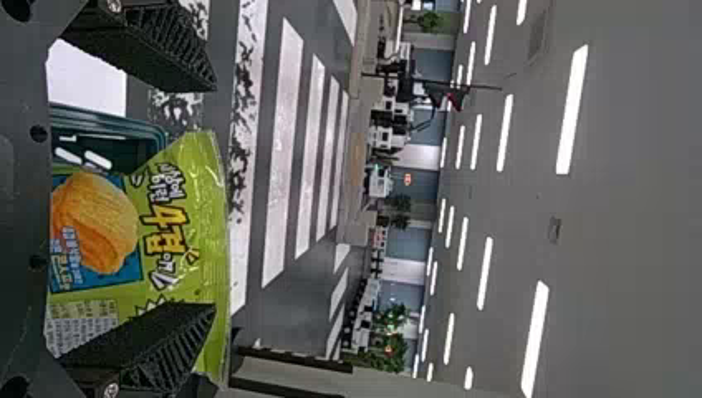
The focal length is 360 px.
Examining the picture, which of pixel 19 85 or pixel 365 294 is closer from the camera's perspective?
pixel 19 85

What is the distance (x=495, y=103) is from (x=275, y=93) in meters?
5.24

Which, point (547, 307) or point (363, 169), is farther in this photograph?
point (363, 169)

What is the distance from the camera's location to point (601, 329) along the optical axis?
268.1 centimetres

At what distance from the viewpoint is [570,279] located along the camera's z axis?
323.2cm

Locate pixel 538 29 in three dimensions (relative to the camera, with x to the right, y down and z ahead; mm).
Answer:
(2530, -2270, 4799)

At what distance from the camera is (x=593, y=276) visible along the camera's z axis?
288.0 centimetres

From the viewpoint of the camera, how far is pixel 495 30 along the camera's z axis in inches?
292.40

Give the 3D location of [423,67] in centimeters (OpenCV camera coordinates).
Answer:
(280.9, -509.4, 1401.8)

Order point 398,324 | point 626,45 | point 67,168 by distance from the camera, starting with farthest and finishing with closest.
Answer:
point 398,324, point 626,45, point 67,168

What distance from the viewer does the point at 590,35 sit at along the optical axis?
3.42 meters

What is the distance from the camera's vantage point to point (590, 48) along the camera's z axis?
338.4 cm

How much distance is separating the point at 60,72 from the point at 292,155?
241.3cm

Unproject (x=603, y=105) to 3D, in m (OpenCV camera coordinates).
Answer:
(2.157, -0.787, 3.042)

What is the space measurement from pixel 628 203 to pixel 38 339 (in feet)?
10.54

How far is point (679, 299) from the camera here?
6.584ft

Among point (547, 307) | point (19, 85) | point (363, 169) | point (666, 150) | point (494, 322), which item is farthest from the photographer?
point (363, 169)

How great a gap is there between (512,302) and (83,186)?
205.11 inches

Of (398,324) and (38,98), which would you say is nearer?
(38,98)

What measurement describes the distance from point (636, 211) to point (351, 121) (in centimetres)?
479.5

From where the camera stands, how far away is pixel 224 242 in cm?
24.8

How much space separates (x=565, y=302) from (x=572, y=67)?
7.789 feet

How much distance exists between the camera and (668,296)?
2.09 m
